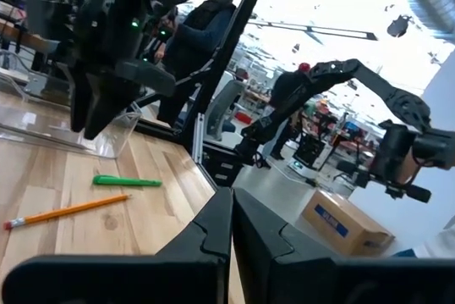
How far sideways, vertically and forward or back is the orange pencil located at (19, 222) from the tool tip in cm?
left: 22.7 centimetres, down: 12.3 centimetres, forward: 16.5 centimetres
